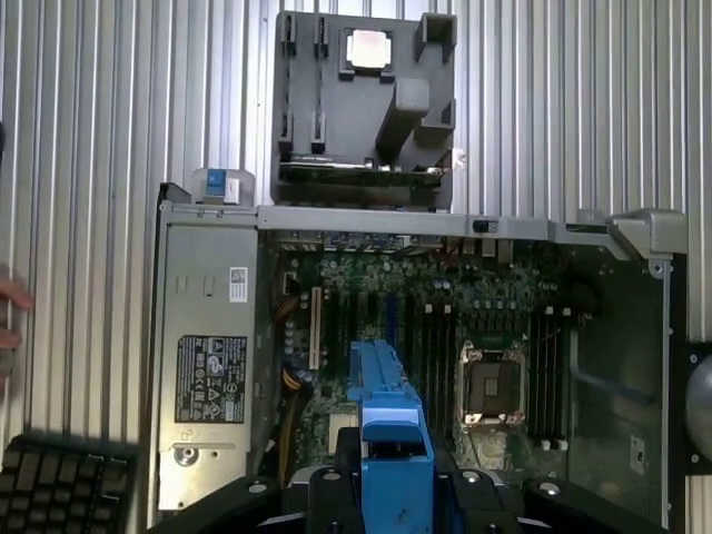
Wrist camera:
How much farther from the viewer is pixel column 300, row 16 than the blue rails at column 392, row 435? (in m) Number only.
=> 0.380
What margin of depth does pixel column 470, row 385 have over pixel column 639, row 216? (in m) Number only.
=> 0.121
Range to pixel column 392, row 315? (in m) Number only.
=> 0.478
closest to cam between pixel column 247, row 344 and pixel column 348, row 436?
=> pixel column 348, row 436
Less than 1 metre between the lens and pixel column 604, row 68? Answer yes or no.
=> Yes.
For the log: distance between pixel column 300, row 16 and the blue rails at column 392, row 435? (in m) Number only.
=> 0.511
